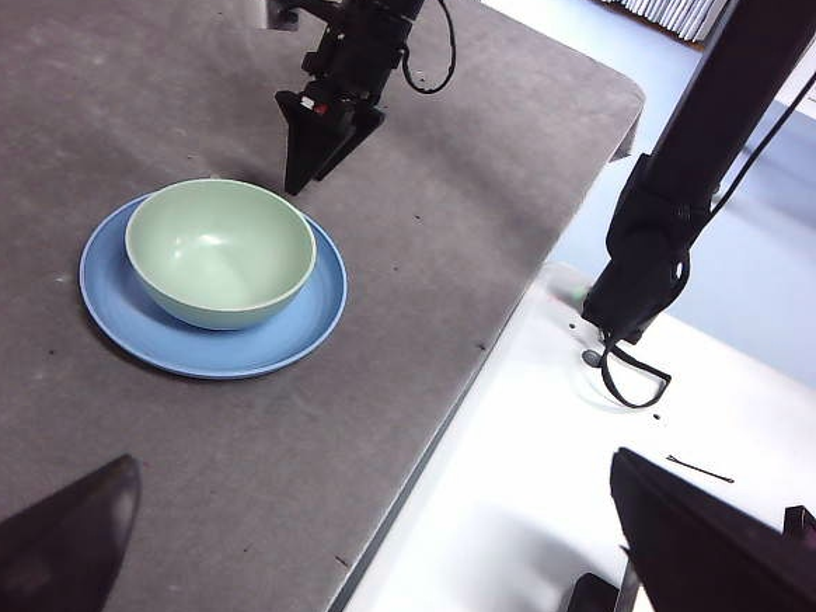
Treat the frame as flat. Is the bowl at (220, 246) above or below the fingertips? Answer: In the frame, the bowl at (220, 246) is above the fingertips.
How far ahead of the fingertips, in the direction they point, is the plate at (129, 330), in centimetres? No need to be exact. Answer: Approx. 33 cm.
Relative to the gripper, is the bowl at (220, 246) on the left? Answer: yes
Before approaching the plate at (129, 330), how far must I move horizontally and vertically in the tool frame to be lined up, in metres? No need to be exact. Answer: Move the gripper 0.18 m left and 0.10 m down.
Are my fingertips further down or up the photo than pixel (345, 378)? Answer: The fingertips are further down in the photo.
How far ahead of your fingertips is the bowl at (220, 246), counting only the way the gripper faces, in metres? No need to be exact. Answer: It's 0.41 m.
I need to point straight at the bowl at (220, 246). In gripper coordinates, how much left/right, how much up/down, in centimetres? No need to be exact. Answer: In the tool frame, pointing the fingers straight at the bowl at (220, 246) calls for a shift of 13 cm left and 6 cm down.
